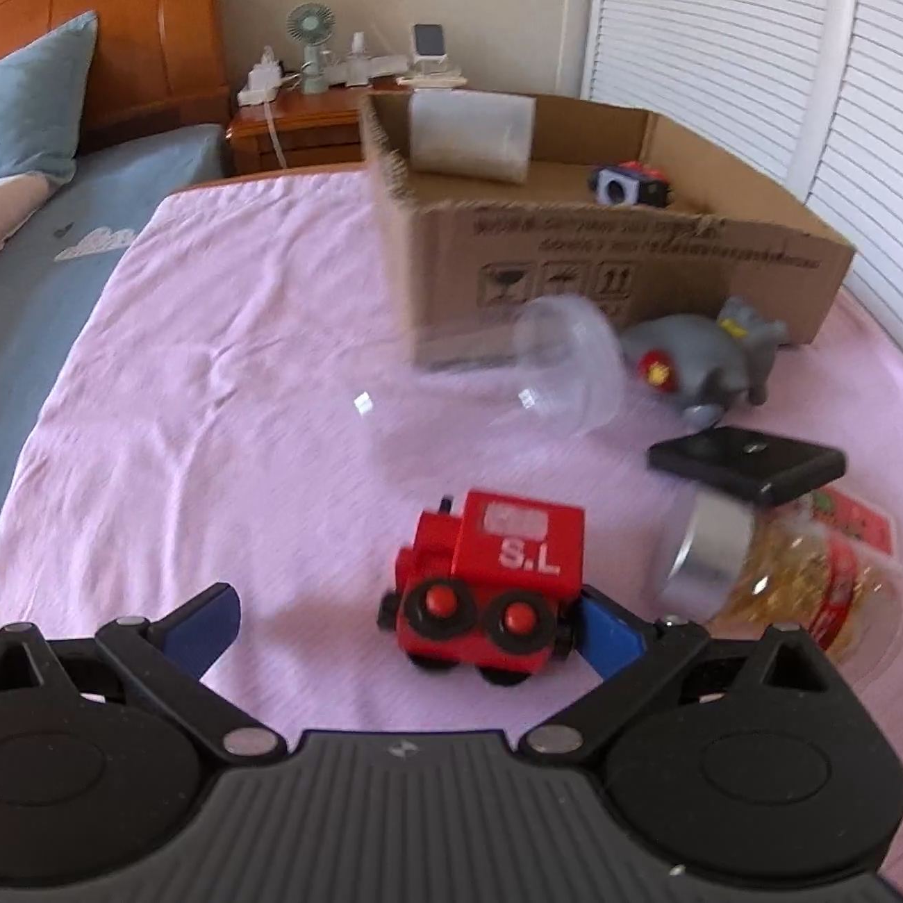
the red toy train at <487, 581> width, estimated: 47 mm
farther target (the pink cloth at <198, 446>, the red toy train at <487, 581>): the pink cloth
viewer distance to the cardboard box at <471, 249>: 171 mm
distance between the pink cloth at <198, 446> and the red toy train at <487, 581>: 131 mm
